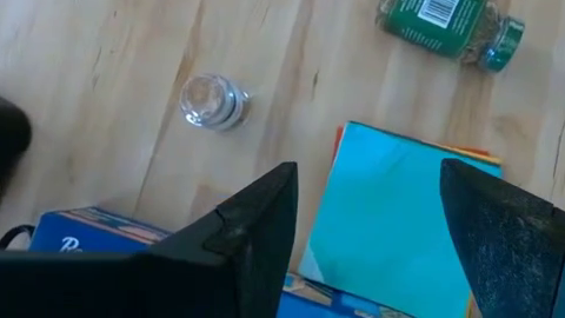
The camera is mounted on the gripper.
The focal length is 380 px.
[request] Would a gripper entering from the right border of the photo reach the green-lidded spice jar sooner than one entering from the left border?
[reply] yes
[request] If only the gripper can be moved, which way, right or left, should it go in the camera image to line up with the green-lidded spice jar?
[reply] right
